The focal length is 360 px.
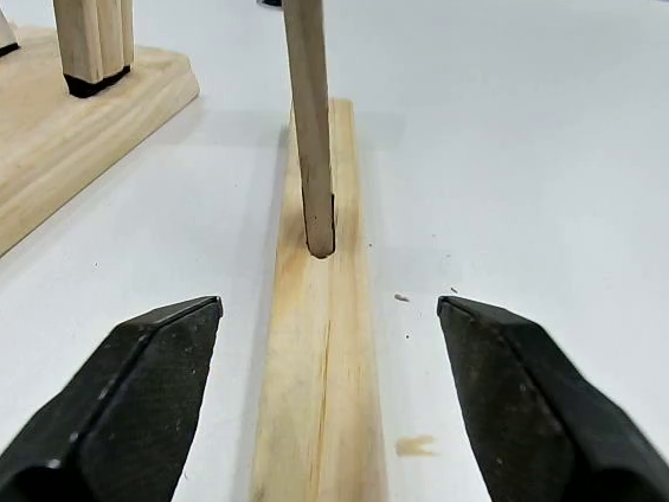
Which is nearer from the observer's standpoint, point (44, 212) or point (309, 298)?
point (309, 298)

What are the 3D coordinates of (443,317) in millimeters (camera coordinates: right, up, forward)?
(30, -18, 97)

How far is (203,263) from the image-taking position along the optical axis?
0.515 feet

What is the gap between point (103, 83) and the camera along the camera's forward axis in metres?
0.20

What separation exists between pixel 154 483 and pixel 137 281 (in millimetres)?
106

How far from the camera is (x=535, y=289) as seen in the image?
15.4 centimetres

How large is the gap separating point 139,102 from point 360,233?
0.496 feet

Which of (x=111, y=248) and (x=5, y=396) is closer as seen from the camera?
(x=5, y=396)

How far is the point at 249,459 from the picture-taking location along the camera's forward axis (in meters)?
0.11

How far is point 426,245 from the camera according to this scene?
169 mm

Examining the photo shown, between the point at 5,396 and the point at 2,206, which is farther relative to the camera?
the point at 2,206

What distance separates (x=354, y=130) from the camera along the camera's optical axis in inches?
8.25

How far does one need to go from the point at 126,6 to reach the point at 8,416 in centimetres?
20.2

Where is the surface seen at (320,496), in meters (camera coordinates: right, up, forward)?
(-0.004, -0.061, 0.084)

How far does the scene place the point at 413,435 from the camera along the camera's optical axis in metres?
0.11

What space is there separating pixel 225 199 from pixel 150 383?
0.13 meters

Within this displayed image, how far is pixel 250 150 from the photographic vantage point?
211 mm

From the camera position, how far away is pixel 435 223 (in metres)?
0.18

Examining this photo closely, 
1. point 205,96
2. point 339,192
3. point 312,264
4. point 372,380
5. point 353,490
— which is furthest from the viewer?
point 205,96

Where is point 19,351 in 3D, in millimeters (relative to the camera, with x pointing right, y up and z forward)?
(-117, -37, 130)

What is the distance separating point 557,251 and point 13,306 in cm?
23.4

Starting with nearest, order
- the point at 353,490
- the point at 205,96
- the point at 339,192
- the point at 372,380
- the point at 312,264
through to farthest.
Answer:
the point at 353,490 < the point at 372,380 < the point at 312,264 < the point at 339,192 < the point at 205,96

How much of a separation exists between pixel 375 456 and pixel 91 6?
0.23 meters
